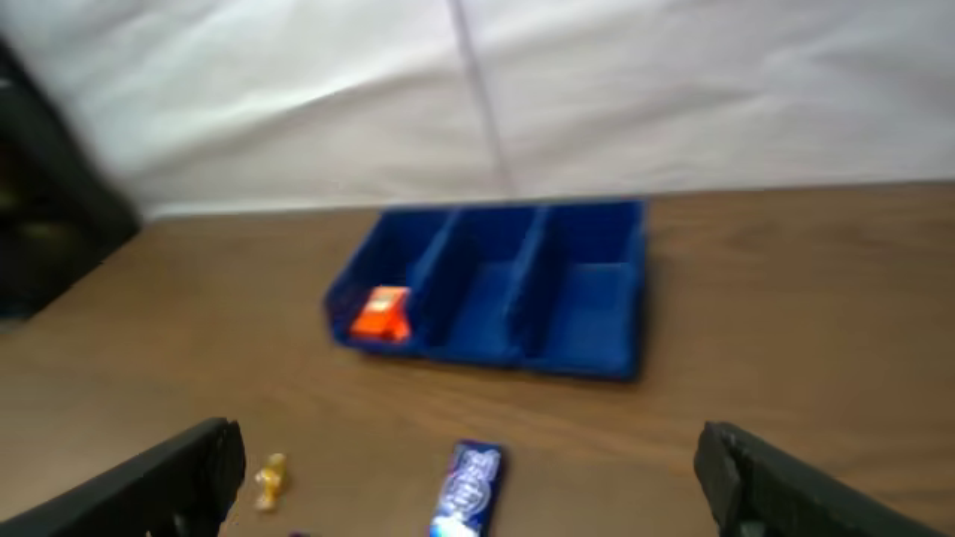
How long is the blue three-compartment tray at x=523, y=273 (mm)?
300 mm
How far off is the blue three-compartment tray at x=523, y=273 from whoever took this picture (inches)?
17.0 in
